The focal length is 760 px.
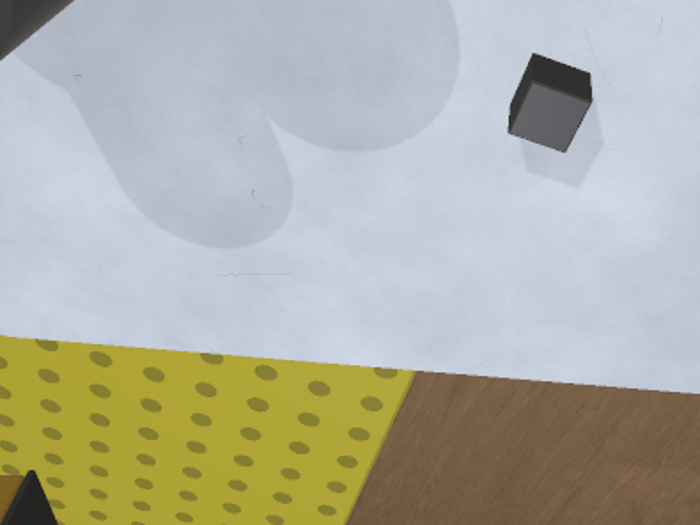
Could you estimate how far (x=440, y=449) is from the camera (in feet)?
6.29

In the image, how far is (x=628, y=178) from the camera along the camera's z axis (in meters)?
0.26

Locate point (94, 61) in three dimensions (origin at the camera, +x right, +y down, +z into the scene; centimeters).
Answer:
(-8.8, -7.0, 27.4)

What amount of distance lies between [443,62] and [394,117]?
0.090ft

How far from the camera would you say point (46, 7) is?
192mm

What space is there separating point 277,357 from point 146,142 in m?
0.12

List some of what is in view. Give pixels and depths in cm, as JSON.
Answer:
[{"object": "block", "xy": [550, 103], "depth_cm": 22.6}]

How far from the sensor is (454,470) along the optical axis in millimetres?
1965

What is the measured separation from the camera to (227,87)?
0.27m

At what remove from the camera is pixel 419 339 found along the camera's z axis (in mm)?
333

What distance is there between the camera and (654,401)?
1.65 metres

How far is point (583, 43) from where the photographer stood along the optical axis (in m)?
0.23

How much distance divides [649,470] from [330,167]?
1789 millimetres

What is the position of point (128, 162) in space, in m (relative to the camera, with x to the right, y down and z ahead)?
(-0.084, -0.038, 0.301)
